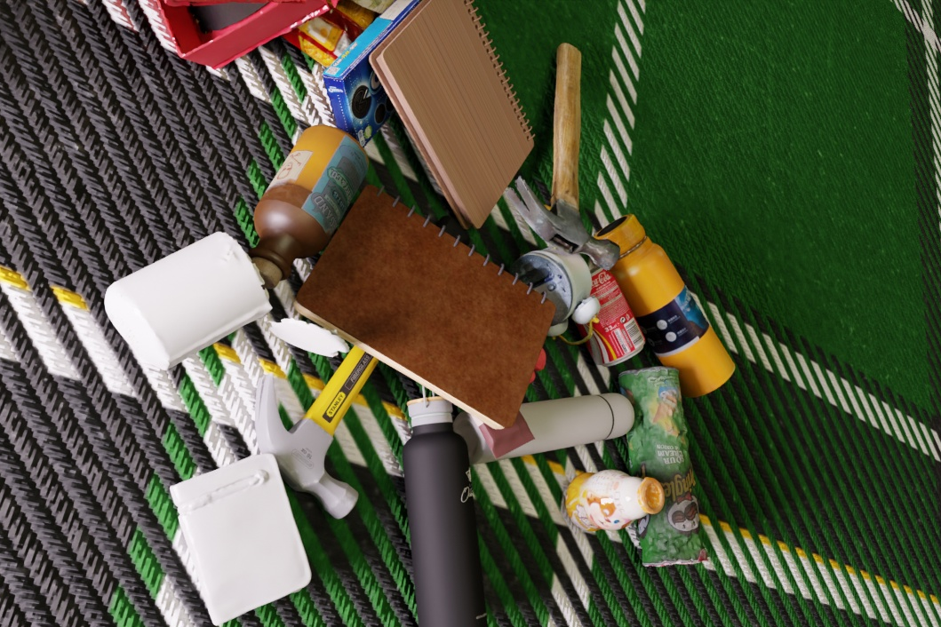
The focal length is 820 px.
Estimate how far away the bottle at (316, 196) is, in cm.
71.8
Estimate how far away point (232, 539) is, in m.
0.627
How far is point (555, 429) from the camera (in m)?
0.829
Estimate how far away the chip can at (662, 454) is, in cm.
93.3
